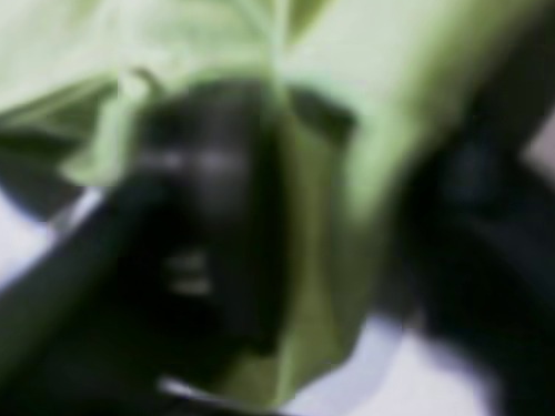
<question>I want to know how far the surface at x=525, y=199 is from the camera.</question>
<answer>Maybe 0.077m.</answer>
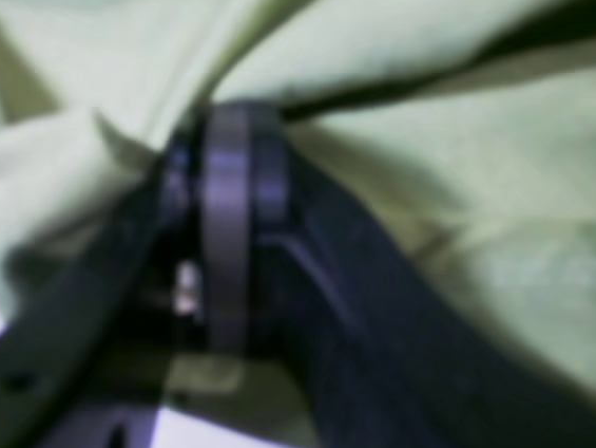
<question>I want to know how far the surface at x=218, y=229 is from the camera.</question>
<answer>Maybe 0.089m.</answer>
